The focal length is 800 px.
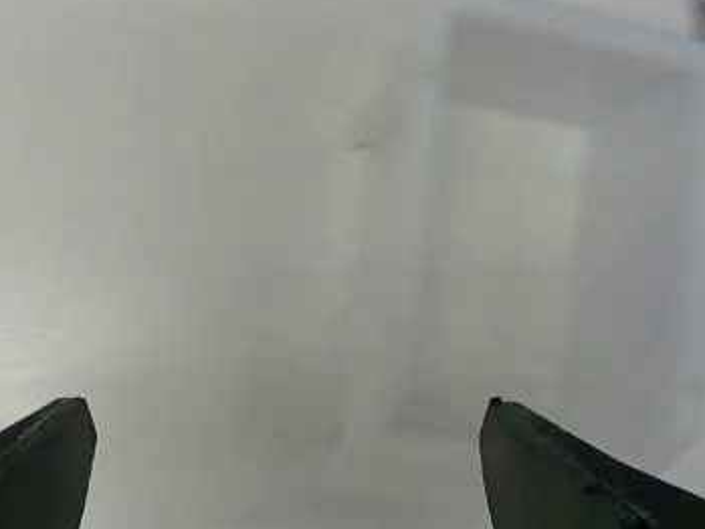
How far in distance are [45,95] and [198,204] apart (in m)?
0.074

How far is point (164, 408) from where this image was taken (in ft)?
1.018

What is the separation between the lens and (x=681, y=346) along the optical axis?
0.377 metres

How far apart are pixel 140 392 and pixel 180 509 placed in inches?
1.95

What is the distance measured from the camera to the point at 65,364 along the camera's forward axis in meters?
0.302

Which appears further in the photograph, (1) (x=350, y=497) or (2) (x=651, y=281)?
(2) (x=651, y=281)

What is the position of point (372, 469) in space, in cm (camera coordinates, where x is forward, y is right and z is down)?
(33.1, 0.8, 8.6)

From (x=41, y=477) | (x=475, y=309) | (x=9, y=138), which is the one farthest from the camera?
(x=475, y=309)

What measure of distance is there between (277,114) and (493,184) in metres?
0.100

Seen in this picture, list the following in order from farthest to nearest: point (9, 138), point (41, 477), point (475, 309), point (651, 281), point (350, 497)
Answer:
point (651, 281) > point (475, 309) > point (350, 497) > point (9, 138) > point (41, 477)

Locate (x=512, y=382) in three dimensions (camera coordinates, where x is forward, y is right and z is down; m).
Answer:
(0.351, 0.069, 0.052)

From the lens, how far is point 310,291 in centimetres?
33.1

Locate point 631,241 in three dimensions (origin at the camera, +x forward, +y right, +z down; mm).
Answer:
(372, 125, -10)

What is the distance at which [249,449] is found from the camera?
0.318m

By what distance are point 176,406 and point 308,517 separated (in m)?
0.071

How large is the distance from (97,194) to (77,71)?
0.166 ft

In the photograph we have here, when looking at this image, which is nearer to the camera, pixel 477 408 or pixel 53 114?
pixel 53 114

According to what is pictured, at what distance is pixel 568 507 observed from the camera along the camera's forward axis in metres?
0.101

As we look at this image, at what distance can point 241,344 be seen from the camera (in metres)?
0.321

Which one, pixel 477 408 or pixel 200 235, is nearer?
pixel 200 235

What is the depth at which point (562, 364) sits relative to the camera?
1.173ft

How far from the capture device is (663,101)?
0.372 meters

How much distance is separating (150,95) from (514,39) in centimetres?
15.5
